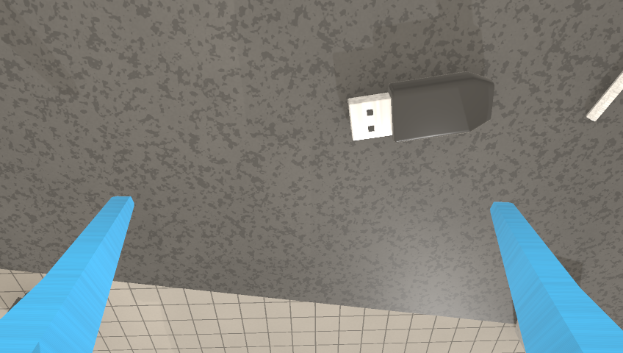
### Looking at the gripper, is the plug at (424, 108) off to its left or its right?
right

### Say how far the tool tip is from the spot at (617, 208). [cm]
11.4

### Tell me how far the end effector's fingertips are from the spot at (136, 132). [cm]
5.8

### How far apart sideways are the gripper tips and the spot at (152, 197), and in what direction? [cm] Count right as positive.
-5.5

